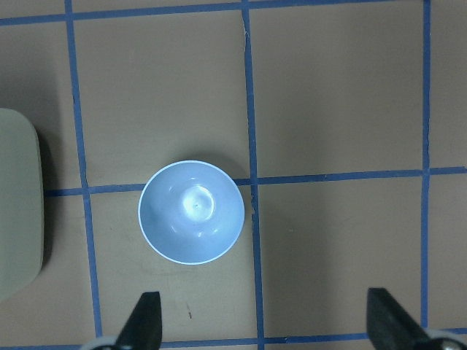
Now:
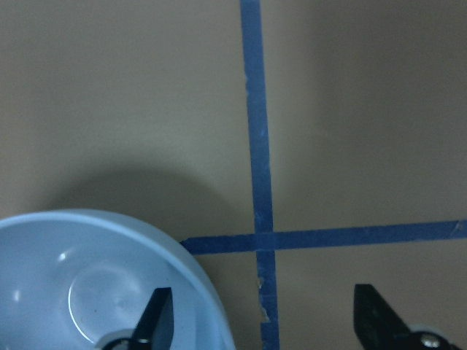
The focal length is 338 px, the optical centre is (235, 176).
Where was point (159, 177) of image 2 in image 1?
[213, 154]
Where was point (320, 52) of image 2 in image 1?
[275, 108]
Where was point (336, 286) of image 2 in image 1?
[282, 199]
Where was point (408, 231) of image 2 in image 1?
[310, 177]
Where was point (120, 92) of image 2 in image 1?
[199, 121]
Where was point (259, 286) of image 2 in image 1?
[251, 199]
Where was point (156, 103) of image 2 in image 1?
[213, 126]
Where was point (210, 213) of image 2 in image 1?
[232, 169]
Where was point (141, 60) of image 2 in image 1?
[208, 110]
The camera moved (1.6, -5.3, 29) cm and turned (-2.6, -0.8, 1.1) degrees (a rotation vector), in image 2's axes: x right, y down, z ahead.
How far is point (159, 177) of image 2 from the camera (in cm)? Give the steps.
Match in image 1: (213, 154)
Lens distortion: small
Corrected for the turn = (213, 154) rotated by (2.6, 0.8, -1.1) degrees = (217, 139)
Shift in x = 217 − 159 = 58 px
Pixels from centre = 217 − 235 = -18 px
Depth = (focal length × move right − pixels from centre × move ahead) / shift = (338 × 1.6 − (-18) × 29) / 58 = (540.8 − (-522)) / 58 = 1062.8 / 58 = 18.3 cm
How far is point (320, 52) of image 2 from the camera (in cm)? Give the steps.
Match in image 1: (275, 108)
Lens distortion: small
Corrected for the turn = (275, 108) rotated by (2.6, 0.8, -1.1) degrees = (279, 91)
Shift in x = 279 − 320 = -41 px
Pixels from centre = 279 − 235 = 44 px
Depth = (focal length × move right − pixels from centre × move ahead) / shift = (338 × 1.6 − 44 × 29) / (-41) = (540.8 − 1276) / (-41) = -735.2 / (-41) = 17.9 cm
